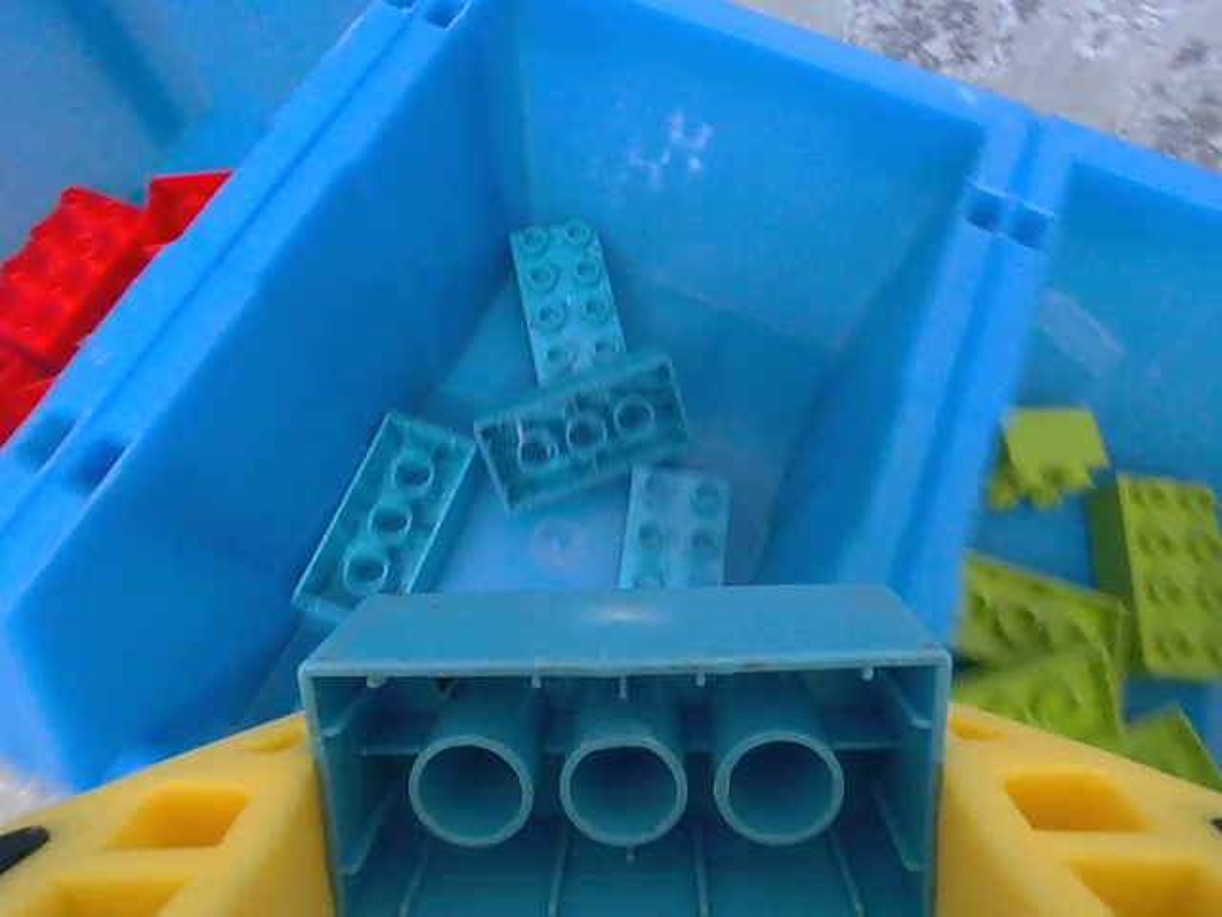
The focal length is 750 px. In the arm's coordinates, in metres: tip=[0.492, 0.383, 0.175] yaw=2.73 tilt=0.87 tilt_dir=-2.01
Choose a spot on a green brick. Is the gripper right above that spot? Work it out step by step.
Green brick: pixel (1062, 692)
Spot straight below the gripper: (622, 741)
Gap right in the picture: about 0.137 m
Gap up in the picture: about 0.021 m
Picture right, in the arm's axes = (cos(yaw), sin(yaw)) = (cos(2.73), sin(2.73)) = (-0.916, 0.400)
Picture up, in the arm's axes = (-sin(yaw), cos(yaw)) = (-0.400, -0.916)
Move = gap right * picture right + gap up * picture up = 0.137 * (-0.916, 0.400) + 0.021 * (-0.400, -0.916) = (-0.134, 0.036) m
New position = tip + move = (0.492, 0.383) + (-0.134, 0.036) = (0.358, 0.419) m
Length of the move = sqrt((-0.134)^2 + 0.036^2) = 0.139 m
Lined up (within 0.02 m)? 0.139 >= 0.02, so no
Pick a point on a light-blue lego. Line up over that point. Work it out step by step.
Light-blue lego: pixel (579, 434)
Spot straight below the gripper: (622, 741)
Gap right in the picture: about -0.008 m
Gap up in the picture: about 0.100 m
Picture right, in the arm's axes = (cos(yaw), sin(yaw)) = (cos(2.73), sin(2.73)) = (-0.916, 0.400)
Picture up, in the arm's axes = (-sin(yaw), cos(yaw)) = (-0.400, -0.916)
Move = gap right * picture right + gap up * picture up = -0.008 * (-0.916, 0.400) + 0.100 * (-0.400, -0.916) = (-0.033, -0.095) m
New position = tip + move = (0.492, 0.383) + (-0.033, -0.095) = (0.459, 0.288) m
Length of the move = sqrt((-0.033)^2 + (-0.095)^2) = 0.101 m
Lined up before the move (within 0.02 m)? 0.101 >= 0.02, so no
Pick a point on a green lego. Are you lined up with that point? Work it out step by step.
Green lego: pixel (1156, 543)
Spot straight below the gripper: (622, 741)
Gap right in the picture: about 0.178 m
Gap up in the picture: about 0.066 m
Picture right, in the arm's axes = (cos(yaw), sin(yaw)) = (cos(2.73), sin(2.73)) = (-0.916, 0.400)
Picture up, in the arm's axes = (-sin(yaw), cos(yaw)) = (-0.400, -0.916)
Move = gap right * picture right + gap up * picture up = 0.178 * (-0.916, 0.400) + 0.066 * (-0.400, -0.916) = (-0.189, 0.011) m
New position = tip + move = (0.492, 0.383) + (-0.189, 0.011) = (0.303, 0.394) m
Length of the move = sqrt((-0.189)^2 + 0.011^2) = 0.189 m
Lined up (within 0.02 m)? 0.189 >= 0.02, so no
